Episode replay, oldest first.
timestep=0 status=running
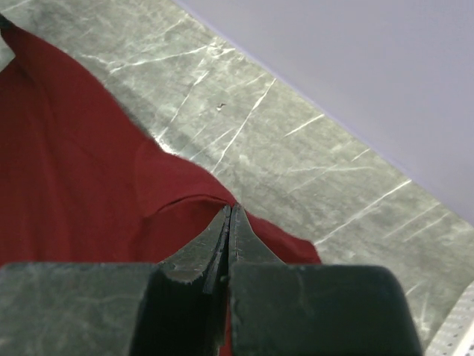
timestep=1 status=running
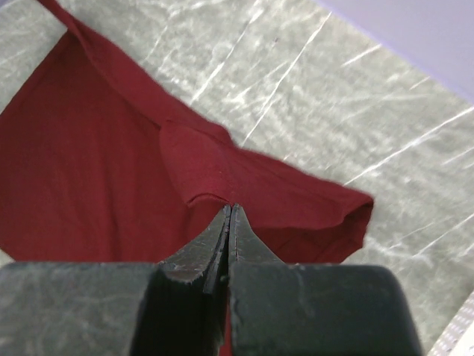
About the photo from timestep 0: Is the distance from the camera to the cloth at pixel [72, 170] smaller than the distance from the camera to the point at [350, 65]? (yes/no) No
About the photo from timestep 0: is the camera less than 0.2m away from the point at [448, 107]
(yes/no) No
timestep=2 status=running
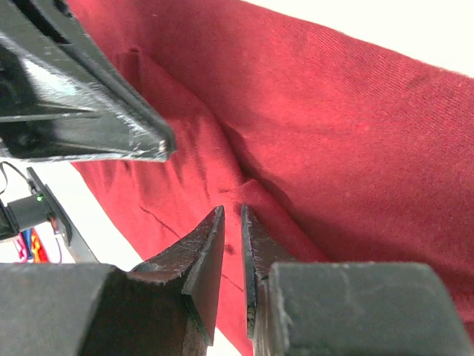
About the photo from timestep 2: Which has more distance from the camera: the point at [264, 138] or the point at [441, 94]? point at [264, 138]
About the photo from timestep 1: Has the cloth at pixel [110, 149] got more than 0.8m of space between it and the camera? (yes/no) No
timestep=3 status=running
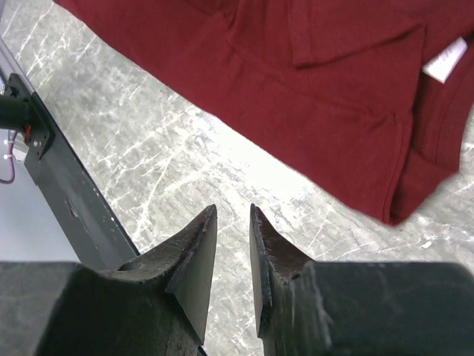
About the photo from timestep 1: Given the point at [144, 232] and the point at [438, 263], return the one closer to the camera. point at [438, 263]
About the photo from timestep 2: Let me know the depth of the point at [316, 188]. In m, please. 0.132
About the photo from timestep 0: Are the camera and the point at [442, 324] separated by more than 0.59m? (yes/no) No
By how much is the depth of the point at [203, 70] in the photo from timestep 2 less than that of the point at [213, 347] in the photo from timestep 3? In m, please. 0.196
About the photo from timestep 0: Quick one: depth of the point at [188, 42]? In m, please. 0.477
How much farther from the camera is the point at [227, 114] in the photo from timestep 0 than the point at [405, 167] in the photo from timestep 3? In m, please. 0.206
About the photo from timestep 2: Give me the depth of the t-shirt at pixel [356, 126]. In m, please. 0.107
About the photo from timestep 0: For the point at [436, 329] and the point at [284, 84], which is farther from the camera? point at [284, 84]
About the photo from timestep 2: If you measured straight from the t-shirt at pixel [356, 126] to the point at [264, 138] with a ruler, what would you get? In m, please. 0.051
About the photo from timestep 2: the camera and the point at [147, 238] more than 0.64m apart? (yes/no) No
